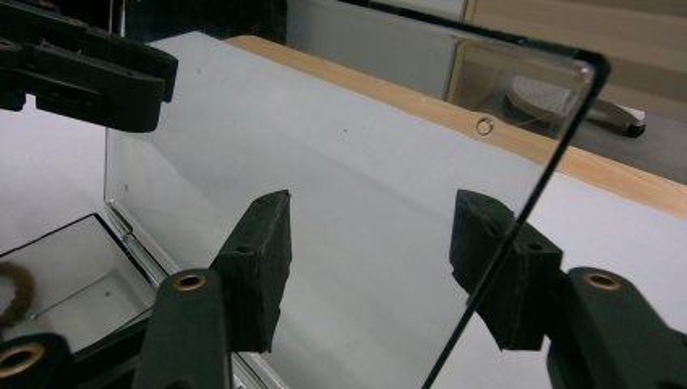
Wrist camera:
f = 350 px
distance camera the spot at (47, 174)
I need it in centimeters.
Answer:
~28.1 centimeters
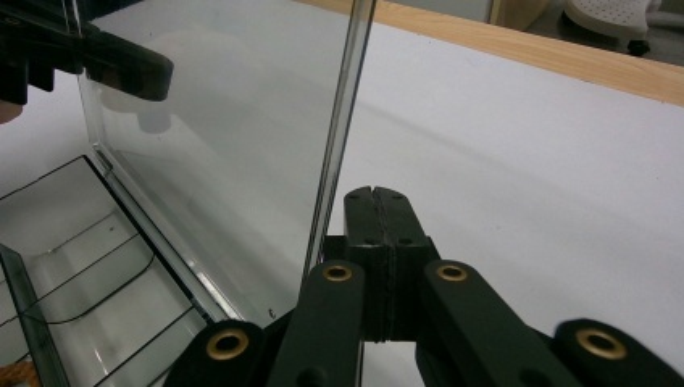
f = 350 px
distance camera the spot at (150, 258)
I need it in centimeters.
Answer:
~19.9 centimeters
